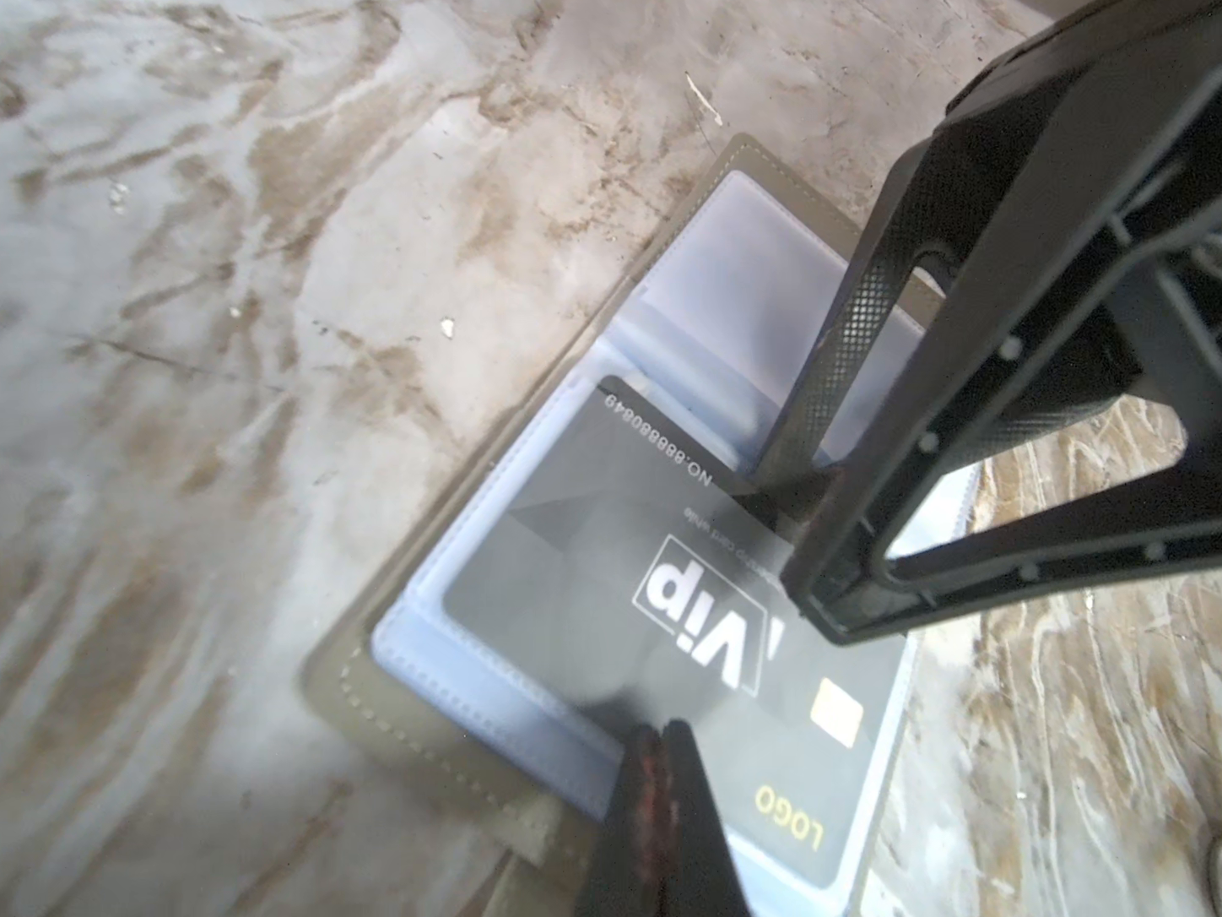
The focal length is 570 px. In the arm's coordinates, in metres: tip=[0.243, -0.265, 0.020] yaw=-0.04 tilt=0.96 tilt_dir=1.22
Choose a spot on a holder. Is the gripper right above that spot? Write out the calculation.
Holder: at (349, 675)
Where the gripper would land: (637, 750)
Error right in the image ≈ -0.049 m
Error up in the image ≈ 0.011 m
Image right, in the arm's axes = (cos(yaw), sin(yaw)) = (cos(-0.04), sin(-0.04)) = (0.999, -0.040)
Image up, in the arm's axes = (-sin(yaw), cos(yaw)) = (0.040, 0.999)
Move = error right · image right + error up · image up = -0.049 · (0.999, -0.040) + 0.011 · (0.040, 0.999) = (-0.049, 0.013) m
New position = tip + move = (0.243, -0.265) + (-0.049, 0.013) = (0.194, -0.252) m
Distance to move = √((-0.049)² + 0.013²) = 0.051 m
Lined up (within 0.02 m)? 0.051 ≥ 0.02, so no
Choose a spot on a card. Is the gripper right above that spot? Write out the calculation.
Card: at (587, 572)
Where the gripper would land: (637, 750)
Error right in the image ≈ -0.014 m
Error up in the image ≈ 0.027 m
Image right, in the arm's axes = (cos(yaw), sin(yaw)) = (cos(-0.04), sin(-0.04)) = (0.999, -0.040)
Image up, in the arm's axes = (-sin(yaw), cos(yaw)) = (0.040, 0.999)
Move = error right · image right + error up · image up = -0.014 · (0.999, -0.040) + 0.027 · (0.040, 0.999) = (-0.013, 0.028) m
New position = tip + move = (0.243, -0.265) + (-0.013, 0.028) = (0.230, -0.237) m
Distance to move = √((-0.013)² + 0.028²) = 0.031 m
Lined up (within 0.02 m)? 0.031 ≥ 0.02, so no
